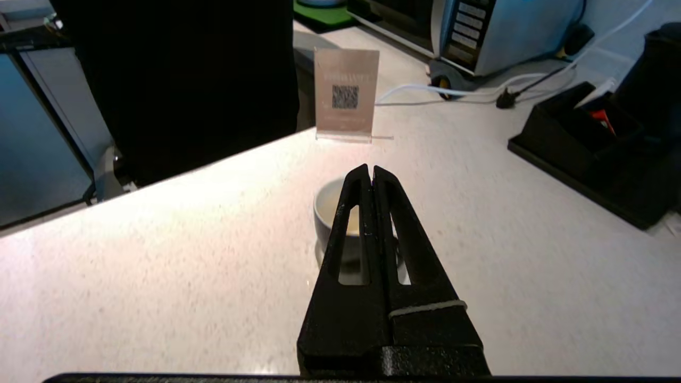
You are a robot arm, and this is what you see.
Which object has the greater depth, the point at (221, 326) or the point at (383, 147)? That would be the point at (383, 147).
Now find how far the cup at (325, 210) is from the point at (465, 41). About 55.8 centimeters apart.
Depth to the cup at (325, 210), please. 37.8 centimeters.
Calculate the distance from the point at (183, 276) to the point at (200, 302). It comes to 4.4 centimeters.
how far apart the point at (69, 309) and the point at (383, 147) They're about 48.4 centimeters apart.
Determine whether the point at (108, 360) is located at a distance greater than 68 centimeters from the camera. no
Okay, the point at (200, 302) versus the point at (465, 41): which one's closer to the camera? The point at (200, 302).
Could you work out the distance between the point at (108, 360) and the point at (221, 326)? That's roughly 11.0 centimeters.
